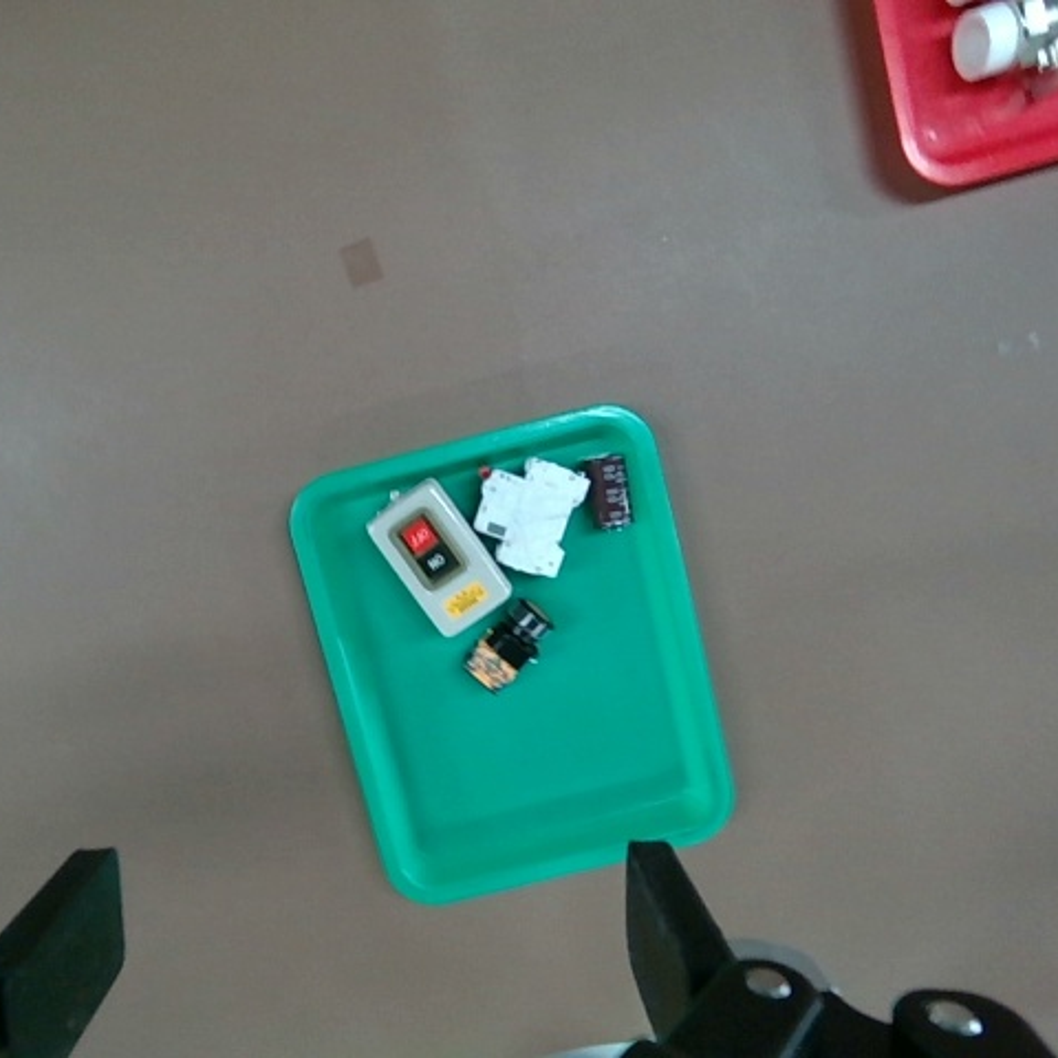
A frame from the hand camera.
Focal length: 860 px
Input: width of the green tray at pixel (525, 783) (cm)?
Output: 26.4 cm.
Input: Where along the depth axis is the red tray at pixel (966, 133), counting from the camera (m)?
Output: 0.586 m.
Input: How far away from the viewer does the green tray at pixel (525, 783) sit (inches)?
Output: 25.7 in.
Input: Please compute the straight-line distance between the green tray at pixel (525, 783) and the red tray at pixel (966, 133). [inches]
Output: 22.0 in.
